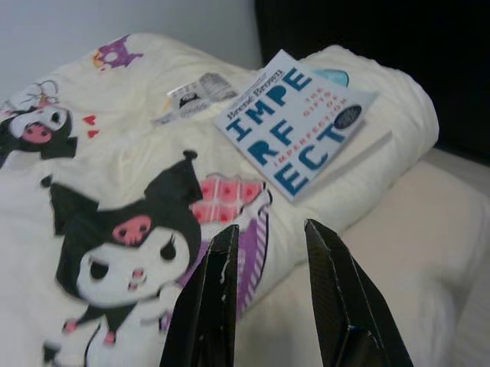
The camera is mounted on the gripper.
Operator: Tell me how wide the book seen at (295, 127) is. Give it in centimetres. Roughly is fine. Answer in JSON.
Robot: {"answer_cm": 15}
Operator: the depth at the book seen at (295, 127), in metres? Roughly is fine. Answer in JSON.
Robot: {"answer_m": 0.38}
